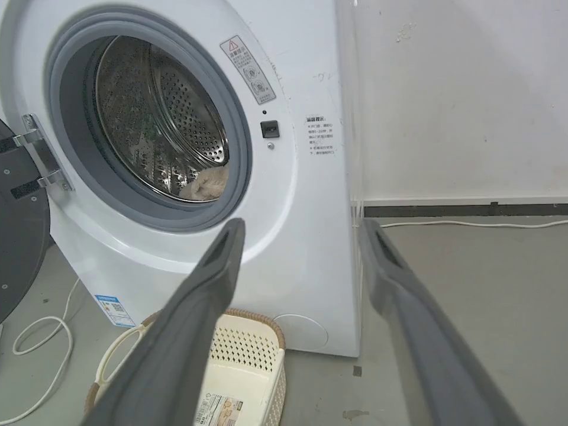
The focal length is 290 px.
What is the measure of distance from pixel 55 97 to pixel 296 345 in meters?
0.596

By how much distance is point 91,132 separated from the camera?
53.2 centimetres

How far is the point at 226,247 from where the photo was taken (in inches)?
3.75

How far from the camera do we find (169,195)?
0.603 meters

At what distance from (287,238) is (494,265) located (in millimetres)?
616

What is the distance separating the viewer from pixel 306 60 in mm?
303

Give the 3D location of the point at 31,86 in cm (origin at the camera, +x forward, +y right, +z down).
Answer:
(44.1, -39.2, -19.6)

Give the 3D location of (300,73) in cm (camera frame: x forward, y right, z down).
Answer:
(31.2, 1.7, -15.3)

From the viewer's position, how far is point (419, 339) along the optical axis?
0.225 feet

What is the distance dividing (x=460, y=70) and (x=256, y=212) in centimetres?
66.3

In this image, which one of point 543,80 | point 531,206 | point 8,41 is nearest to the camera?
point 8,41

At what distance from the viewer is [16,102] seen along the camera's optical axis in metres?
0.460

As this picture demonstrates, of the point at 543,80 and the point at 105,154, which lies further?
the point at 543,80

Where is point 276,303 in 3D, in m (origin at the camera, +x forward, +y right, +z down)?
(0.526, -0.015, 0.164)

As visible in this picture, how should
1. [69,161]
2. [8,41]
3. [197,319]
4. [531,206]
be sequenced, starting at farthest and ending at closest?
[531,206], [69,161], [8,41], [197,319]

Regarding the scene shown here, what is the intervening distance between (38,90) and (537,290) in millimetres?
1051

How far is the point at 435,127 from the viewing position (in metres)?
0.793

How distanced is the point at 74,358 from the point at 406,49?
113.9 cm

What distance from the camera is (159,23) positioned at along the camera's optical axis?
34.3 centimetres

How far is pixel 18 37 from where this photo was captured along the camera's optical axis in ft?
1.312

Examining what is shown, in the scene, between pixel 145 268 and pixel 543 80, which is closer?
pixel 145 268

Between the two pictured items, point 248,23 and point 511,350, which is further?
point 511,350

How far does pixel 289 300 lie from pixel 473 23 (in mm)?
763
